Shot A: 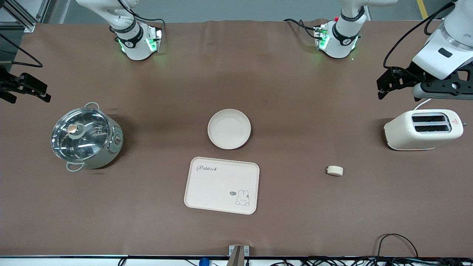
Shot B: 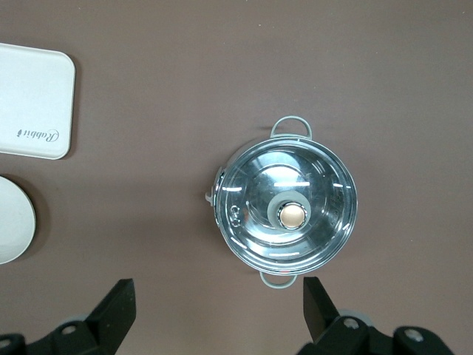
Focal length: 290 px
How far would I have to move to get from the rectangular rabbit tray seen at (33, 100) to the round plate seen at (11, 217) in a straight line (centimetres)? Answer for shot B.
25.9

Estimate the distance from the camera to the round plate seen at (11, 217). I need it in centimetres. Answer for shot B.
61.5

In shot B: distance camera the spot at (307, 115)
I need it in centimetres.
59.3

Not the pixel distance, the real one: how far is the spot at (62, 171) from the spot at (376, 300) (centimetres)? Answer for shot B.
74.7

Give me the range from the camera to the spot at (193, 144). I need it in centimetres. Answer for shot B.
60.1

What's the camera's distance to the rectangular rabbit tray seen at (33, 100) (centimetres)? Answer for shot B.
58.5

